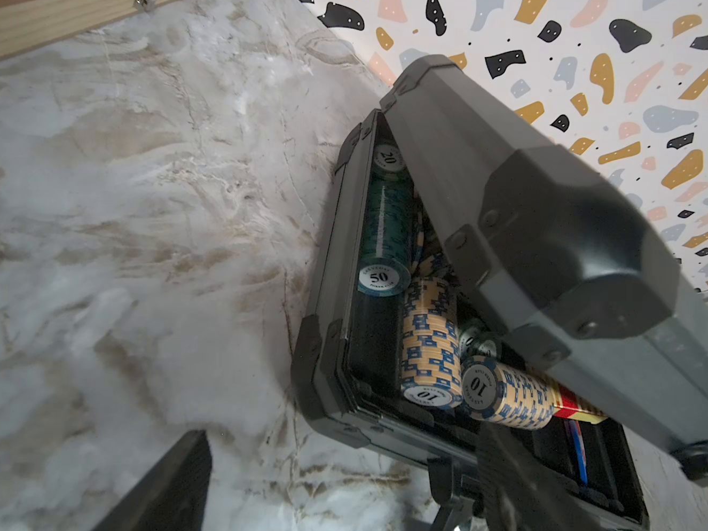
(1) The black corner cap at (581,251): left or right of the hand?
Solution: right
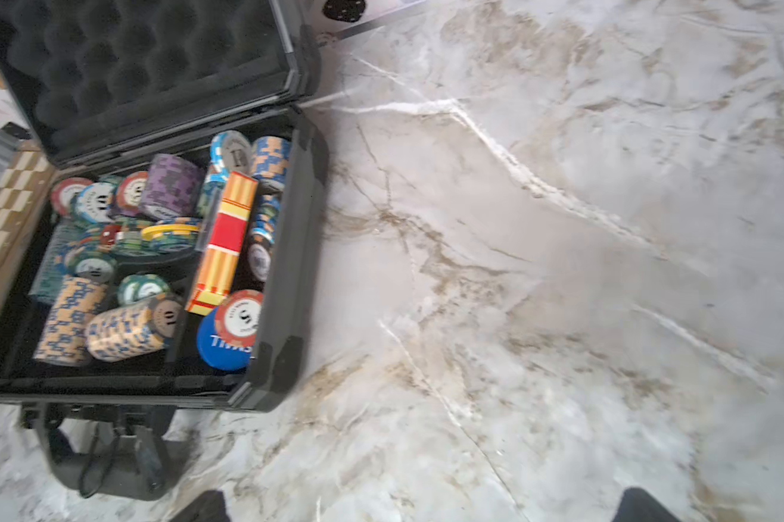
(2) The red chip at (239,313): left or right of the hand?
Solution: left
